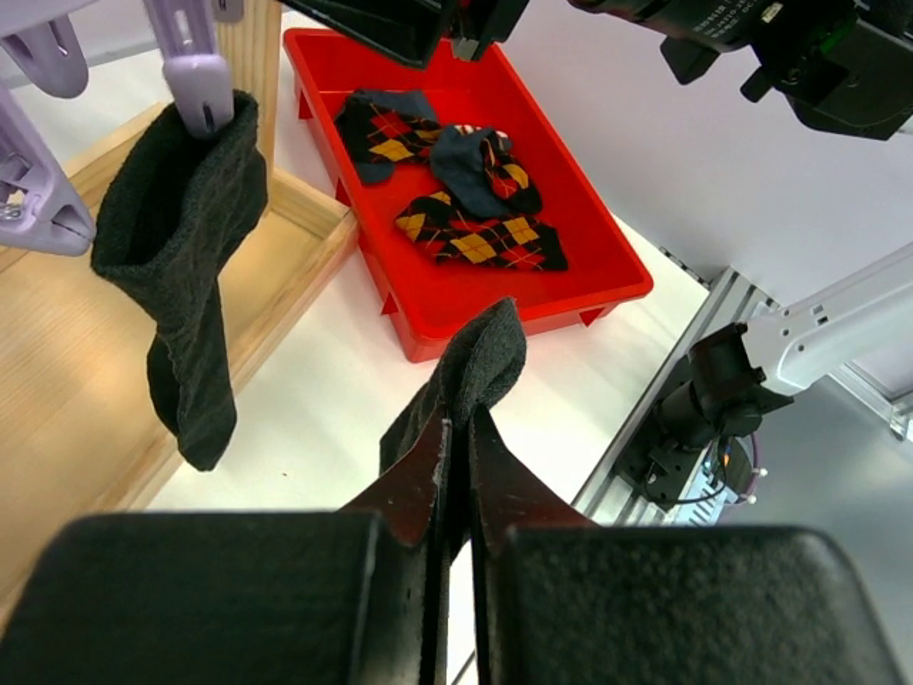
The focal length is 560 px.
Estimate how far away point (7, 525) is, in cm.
38.1
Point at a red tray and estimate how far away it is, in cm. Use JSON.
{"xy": [430, 298], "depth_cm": 59.4}
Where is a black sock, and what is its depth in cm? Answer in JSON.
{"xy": [186, 199], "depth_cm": 16.7}
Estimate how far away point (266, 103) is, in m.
0.467
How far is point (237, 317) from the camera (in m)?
0.512
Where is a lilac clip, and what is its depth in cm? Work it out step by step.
Position in the image: (197, 74)
Edge pixels: (163, 72), (220, 56)
Apparent size = √((220 − 163)² + (72 − 56)²) = 59 px
Actual size ≈ 1.7 cm
Depth = focal length × actual size ÷ apparent size = 560 × 1.7 ÷ 59 = 16.1 cm
